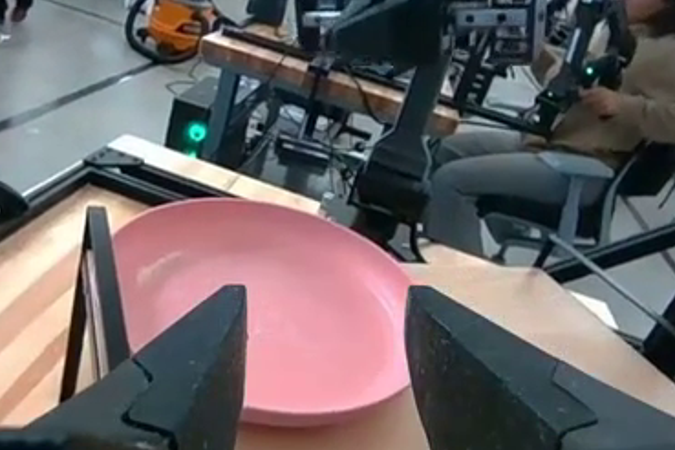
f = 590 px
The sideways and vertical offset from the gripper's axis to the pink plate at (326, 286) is 0.019 m to the right and 0.123 m down.
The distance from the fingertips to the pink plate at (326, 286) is 0.278 m.
